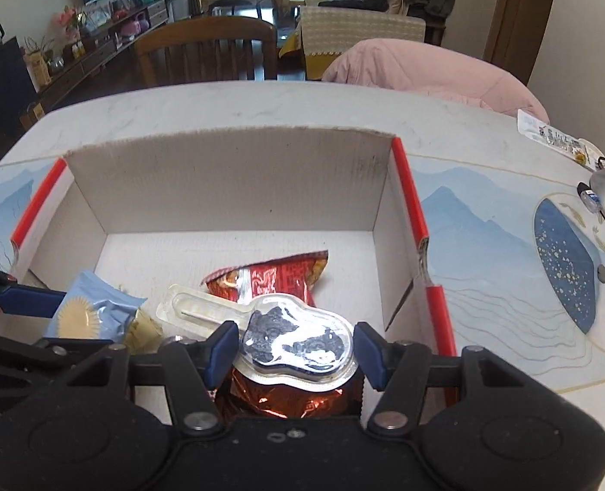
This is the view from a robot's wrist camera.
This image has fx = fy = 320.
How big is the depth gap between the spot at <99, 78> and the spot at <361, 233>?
approximately 2052 mm
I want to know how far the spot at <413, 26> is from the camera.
approximately 1392 mm
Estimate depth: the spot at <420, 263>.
approximately 165 mm
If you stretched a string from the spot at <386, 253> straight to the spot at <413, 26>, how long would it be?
approximately 1754 mm
